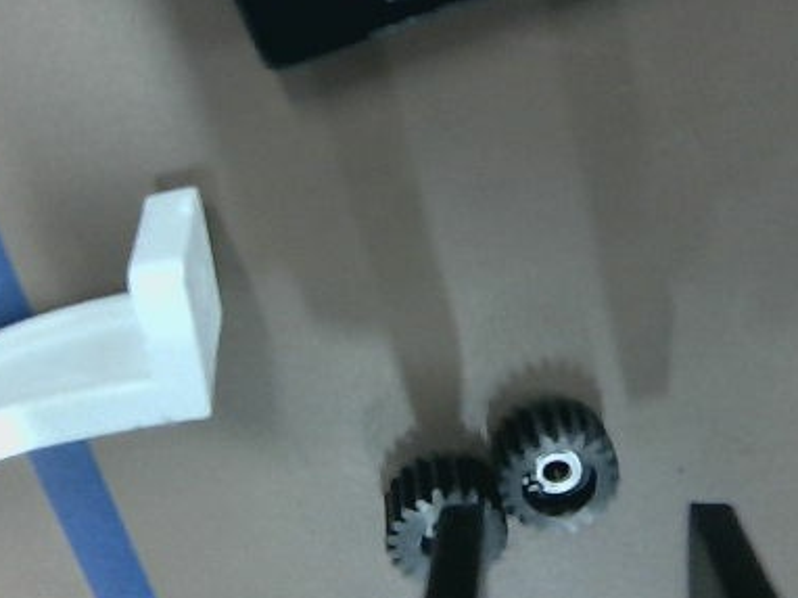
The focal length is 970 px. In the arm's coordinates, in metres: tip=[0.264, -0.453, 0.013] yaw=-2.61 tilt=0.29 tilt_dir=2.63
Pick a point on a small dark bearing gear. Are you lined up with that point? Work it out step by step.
Small dark bearing gear: at (554, 452)
Going straight down, the gripper lands at: (571, 515)
Error right in the image ~ -0.003 m
Error up in the image ~ 0.013 m
Image right, in the arm's axes = (cos(yaw), sin(yaw)) = (cos(-2.61), sin(-2.61)) = (-0.862, -0.507)
Image up, in the arm's axes = (-sin(yaw), cos(yaw)) = (0.507, -0.862)
Move = error right * image right + error up * image up = -0.003 * (-0.862, -0.507) + 0.013 * (0.507, -0.862) = (0.009, -0.010) m
New position = tip + move = (0.264, -0.453) + (0.009, -0.010) = (0.273, -0.463) m
Distance to move = sqrt(0.009**2 + (-0.010)**2) = 0.013 m
Lined up (within 0.02 m)? 0.013 < 0.02, so yes
